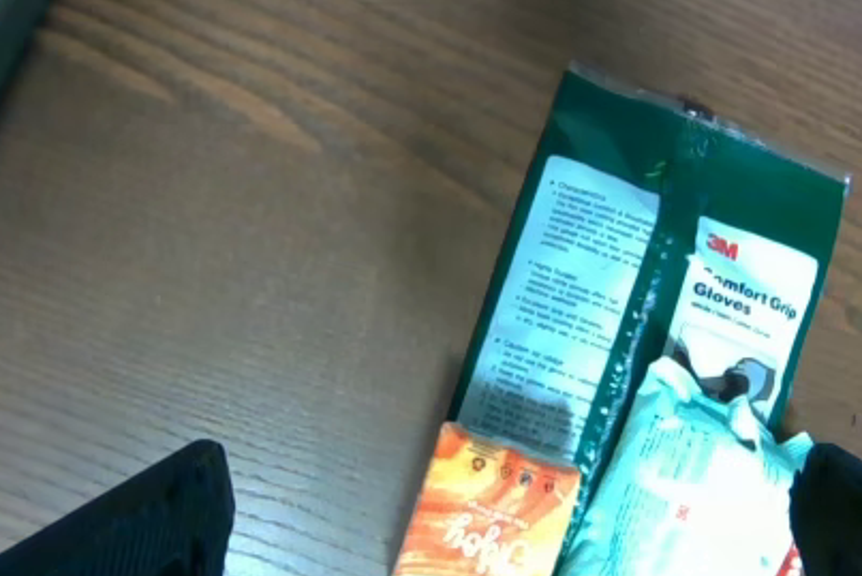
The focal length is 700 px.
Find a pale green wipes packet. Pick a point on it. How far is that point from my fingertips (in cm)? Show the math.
Where the fingertips would meet: pixel (500, 483), depth ~ 9.5 cm
Pale green wipes packet: pixel (681, 547), depth ~ 24.5 cm
Forward = object depth - fingertip depth = 24.5 - 9.5 = 15.0 cm
Right of the fingertips ~ 6.2 cm
Down from the fingertips ~ 7.6 cm
Distance = sqrt(forward**2 + right**2 + down**2) = sqrt(15.0**2 + 6.2**2 + 7.6**2) = 17.9 cm
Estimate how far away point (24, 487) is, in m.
0.24
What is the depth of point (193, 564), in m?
0.09
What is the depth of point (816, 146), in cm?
31.8
